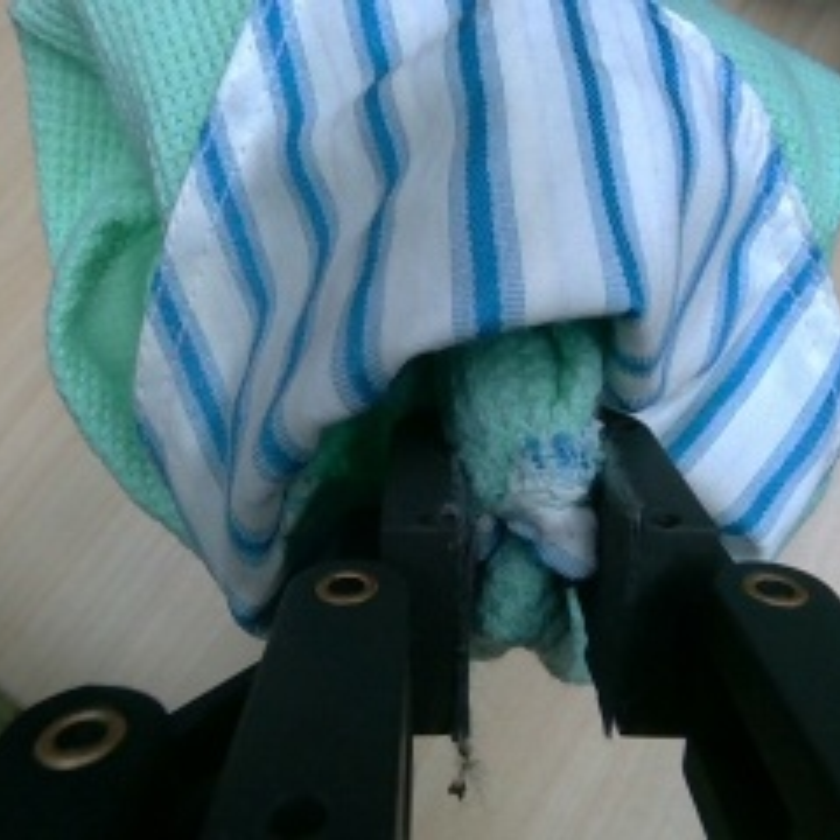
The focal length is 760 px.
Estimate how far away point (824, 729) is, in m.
0.053
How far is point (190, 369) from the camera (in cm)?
9.0
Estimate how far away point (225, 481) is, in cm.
9.2
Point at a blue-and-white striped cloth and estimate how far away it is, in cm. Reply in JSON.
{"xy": [488, 166], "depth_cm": 7.5}
